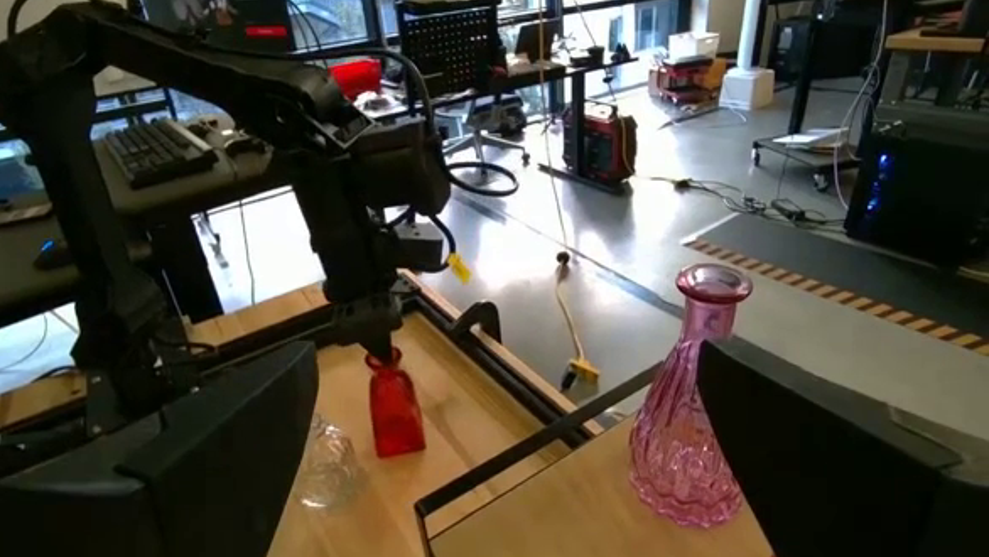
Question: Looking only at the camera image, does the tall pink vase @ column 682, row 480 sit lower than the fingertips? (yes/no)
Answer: Yes.

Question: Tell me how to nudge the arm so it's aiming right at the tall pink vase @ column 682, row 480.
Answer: The offset is 112 millimetres right and 160 millimetres down.

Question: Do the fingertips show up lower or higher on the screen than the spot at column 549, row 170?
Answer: In the picture, the fingertips appear lower than the spot at column 549, row 170.

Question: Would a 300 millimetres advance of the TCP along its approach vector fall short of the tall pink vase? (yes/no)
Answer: No

